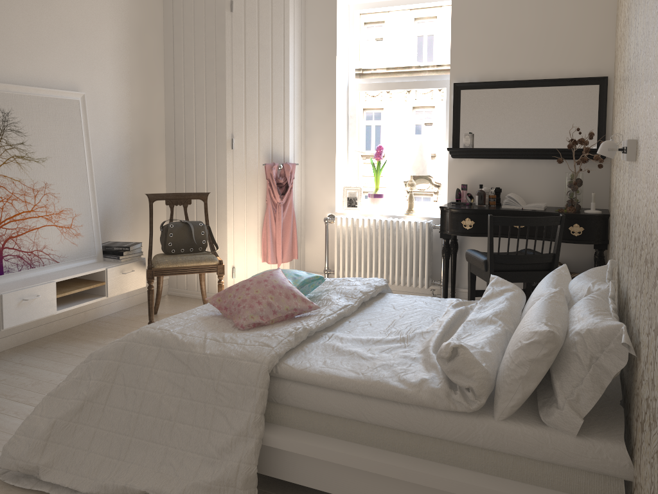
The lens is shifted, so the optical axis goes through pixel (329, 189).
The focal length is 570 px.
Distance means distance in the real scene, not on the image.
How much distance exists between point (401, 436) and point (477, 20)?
3301 millimetres

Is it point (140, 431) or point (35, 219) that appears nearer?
point (140, 431)

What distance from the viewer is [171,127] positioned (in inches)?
184

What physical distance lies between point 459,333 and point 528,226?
1.32m

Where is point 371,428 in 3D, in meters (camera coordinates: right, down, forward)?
(0.14, 0.77, 1.83)

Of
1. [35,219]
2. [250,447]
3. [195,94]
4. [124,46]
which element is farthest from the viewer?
[195,94]

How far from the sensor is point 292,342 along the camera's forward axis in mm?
2078

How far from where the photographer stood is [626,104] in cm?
245

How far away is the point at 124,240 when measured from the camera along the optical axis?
4324 mm

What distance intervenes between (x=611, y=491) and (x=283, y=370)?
1.03 metres

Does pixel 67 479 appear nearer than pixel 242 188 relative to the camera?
Yes

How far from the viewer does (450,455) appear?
5.63 feet

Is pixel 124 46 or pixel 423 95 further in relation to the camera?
pixel 423 95

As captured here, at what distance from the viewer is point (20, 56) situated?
3486mm

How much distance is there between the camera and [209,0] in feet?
14.5

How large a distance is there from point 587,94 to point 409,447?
3049 millimetres

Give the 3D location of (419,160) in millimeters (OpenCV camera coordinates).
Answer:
(714, -230, 4449)

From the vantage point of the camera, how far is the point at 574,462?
1.59m

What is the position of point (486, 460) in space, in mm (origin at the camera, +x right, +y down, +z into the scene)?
(464, 798, 1675)

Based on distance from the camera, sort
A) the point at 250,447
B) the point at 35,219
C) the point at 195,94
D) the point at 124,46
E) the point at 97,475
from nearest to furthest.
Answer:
the point at 250,447 < the point at 97,475 < the point at 35,219 < the point at 124,46 < the point at 195,94

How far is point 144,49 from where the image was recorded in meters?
4.45

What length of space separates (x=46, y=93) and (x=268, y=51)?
1668mm

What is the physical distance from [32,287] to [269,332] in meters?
1.82
